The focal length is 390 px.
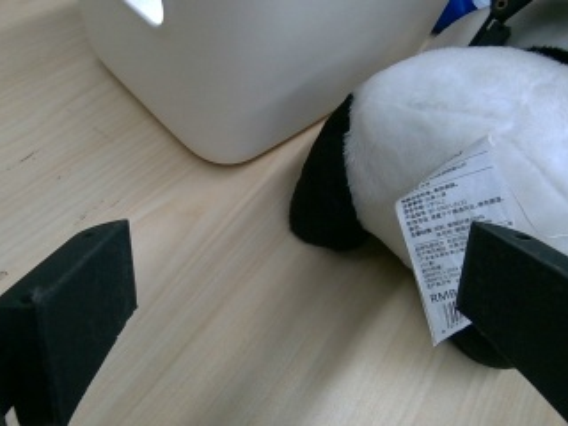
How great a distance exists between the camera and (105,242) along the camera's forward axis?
78 millimetres

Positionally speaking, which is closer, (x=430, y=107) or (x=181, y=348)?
(x=430, y=107)

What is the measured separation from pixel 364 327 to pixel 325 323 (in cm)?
2.3

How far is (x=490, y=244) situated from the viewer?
0.294 feet

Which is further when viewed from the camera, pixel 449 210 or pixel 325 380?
pixel 325 380

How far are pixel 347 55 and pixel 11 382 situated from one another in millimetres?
243

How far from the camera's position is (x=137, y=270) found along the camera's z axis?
0.687 feet

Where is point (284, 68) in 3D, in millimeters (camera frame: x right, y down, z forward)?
(0, -77, 205)

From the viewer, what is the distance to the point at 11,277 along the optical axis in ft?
0.64

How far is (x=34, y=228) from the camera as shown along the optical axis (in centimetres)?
21.0

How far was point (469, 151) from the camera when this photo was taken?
0.459 ft

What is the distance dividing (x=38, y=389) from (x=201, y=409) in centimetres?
13.7

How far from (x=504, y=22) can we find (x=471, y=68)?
98 millimetres

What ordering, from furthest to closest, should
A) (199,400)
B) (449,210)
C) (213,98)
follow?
(213,98) → (199,400) → (449,210)

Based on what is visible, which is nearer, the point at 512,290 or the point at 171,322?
the point at 512,290

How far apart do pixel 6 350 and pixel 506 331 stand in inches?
3.79

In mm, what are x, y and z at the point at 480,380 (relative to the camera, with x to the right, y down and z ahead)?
(108, 93, 217)

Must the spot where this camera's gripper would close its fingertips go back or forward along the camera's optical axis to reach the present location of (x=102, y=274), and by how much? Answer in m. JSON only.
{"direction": "back", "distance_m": 0.036}

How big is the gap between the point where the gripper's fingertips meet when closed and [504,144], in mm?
85

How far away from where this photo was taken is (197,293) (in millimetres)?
210

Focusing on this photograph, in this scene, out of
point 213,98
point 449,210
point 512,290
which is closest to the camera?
point 512,290

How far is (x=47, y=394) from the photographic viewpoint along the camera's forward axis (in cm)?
6.1

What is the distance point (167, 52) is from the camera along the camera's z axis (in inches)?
7.85

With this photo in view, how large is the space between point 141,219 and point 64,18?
21.2 centimetres

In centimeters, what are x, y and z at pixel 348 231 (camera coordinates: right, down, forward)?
(3.5, 1.0, 21.5)

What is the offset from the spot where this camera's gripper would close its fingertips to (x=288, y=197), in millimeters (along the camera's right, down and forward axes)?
(-1, -17, 144)

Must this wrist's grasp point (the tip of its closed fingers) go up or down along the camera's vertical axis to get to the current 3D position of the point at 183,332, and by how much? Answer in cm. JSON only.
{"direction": "down", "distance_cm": 5.6}
